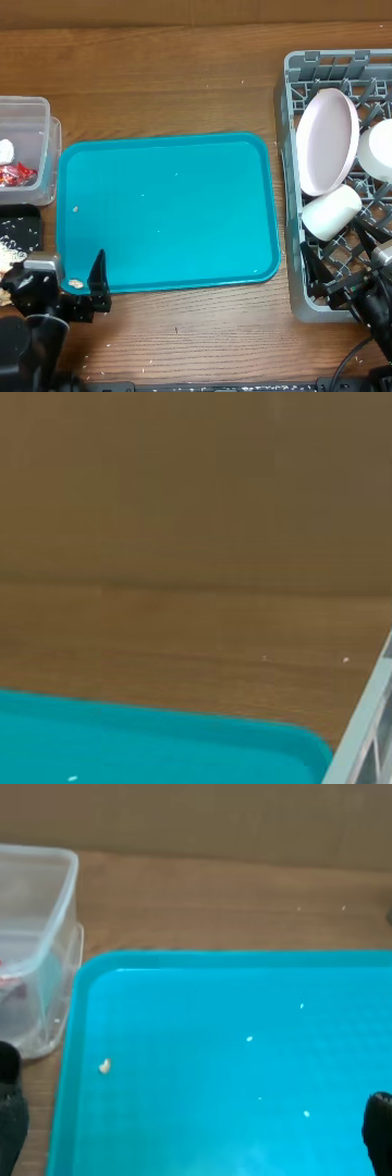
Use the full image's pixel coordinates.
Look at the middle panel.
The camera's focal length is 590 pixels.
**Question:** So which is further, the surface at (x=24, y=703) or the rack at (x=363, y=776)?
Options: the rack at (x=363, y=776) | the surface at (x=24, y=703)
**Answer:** the surface at (x=24, y=703)

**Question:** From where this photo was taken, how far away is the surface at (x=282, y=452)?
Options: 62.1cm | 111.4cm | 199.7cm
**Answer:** 62.1cm

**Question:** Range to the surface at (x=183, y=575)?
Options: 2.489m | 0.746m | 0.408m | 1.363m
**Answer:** 0.746m

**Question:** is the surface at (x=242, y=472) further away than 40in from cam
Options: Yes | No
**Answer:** No

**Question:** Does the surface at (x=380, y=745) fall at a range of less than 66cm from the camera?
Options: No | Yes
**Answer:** Yes

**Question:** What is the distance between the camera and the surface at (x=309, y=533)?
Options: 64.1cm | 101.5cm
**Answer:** 64.1cm

